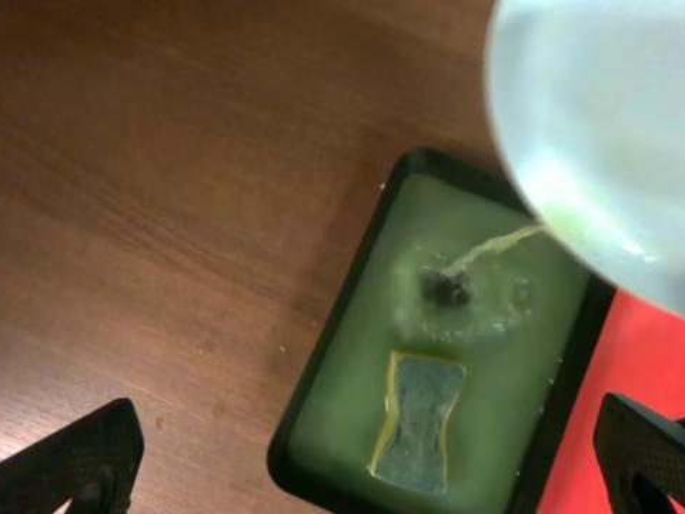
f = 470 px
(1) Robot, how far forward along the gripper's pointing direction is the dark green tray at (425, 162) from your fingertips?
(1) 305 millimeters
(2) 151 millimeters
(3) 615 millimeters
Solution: (1) 305 millimeters
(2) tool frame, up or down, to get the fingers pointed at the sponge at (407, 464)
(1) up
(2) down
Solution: (2) down
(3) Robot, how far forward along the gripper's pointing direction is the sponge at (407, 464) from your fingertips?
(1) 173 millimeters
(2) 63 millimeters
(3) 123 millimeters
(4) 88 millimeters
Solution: (1) 173 millimeters
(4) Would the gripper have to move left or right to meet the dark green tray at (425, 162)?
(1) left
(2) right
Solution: (2) right
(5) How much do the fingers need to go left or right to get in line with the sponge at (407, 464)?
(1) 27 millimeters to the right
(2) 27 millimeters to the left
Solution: (1) 27 millimeters to the right
